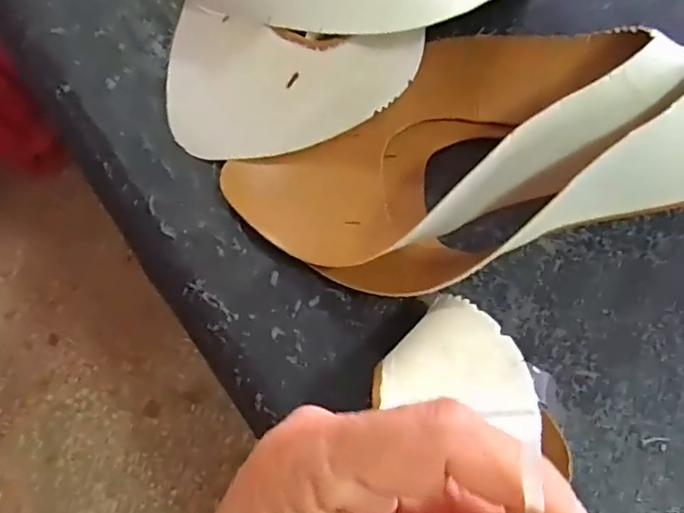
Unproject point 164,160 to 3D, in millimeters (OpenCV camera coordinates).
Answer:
(-106, -57, 356)

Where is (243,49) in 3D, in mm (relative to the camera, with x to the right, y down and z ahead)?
(-56, -119, 339)

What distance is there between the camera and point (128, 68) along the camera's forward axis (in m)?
0.385

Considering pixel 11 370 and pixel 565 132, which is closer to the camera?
pixel 565 132

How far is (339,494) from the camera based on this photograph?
127mm

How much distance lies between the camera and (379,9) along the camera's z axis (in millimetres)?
310

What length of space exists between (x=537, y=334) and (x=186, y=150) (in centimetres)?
23.0

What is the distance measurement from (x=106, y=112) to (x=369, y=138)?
0.546 feet

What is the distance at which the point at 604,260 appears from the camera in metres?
0.318

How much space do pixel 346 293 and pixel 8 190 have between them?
104.3 centimetres

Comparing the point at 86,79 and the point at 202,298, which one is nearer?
the point at 202,298

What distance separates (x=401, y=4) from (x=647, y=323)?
21.5cm

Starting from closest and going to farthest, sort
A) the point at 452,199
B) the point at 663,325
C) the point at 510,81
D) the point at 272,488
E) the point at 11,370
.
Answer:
the point at 272,488
the point at 452,199
the point at 663,325
the point at 510,81
the point at 11,370

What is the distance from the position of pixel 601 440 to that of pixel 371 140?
0.208 m

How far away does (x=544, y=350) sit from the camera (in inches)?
11.91

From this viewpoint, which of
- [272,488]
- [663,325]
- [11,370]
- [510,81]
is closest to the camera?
[272,488]

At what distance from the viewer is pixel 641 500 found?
0.890 feet

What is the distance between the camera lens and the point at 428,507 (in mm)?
140

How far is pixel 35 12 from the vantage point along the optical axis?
16.01 inches

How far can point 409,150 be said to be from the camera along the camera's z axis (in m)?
0.346

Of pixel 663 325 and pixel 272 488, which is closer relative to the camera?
pixel 272 488

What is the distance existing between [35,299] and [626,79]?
1.097 metres

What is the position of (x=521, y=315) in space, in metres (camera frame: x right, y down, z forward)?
(0.097, 0.032, 0.311)
